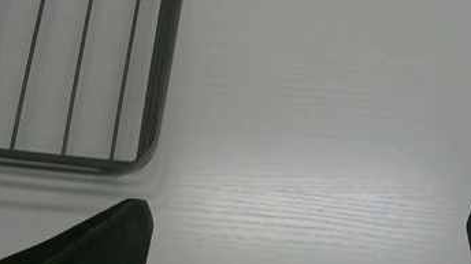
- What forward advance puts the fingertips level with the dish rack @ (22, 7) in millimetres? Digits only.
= 226
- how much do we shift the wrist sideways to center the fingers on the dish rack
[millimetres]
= 193 to the left
